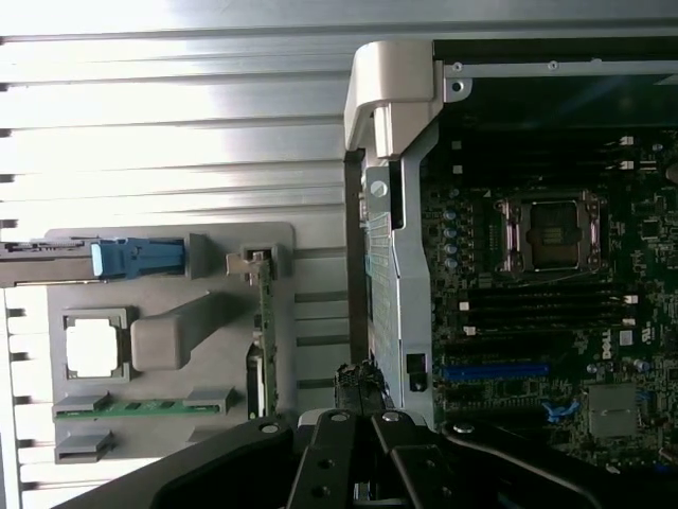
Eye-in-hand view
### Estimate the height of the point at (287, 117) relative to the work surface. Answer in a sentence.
It's 0 cm up.

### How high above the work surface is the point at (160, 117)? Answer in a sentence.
Its height is 0 cm.

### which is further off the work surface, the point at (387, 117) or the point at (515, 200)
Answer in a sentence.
It's the point at (387, 117).

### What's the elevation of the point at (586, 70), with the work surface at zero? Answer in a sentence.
Its height is 16 cm.

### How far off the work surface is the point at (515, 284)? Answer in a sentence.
It's 2 cm up.

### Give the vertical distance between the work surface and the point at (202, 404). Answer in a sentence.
It's 3 cm up.

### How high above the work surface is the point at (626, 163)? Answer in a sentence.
Its height is 3 cm.

